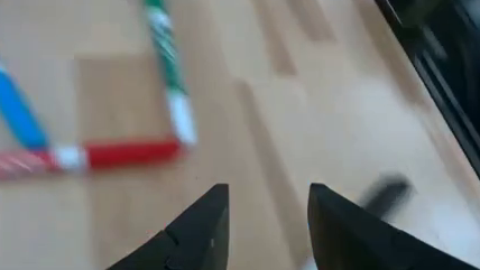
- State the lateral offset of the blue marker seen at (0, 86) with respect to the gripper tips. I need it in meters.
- Left 0.127 meters
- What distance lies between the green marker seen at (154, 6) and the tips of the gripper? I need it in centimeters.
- ~16.7 centimeters
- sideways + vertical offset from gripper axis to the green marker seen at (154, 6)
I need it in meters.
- Left 0.063 meters, then up 0.056 meters
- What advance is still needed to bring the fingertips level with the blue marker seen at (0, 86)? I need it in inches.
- ~3.1 inches
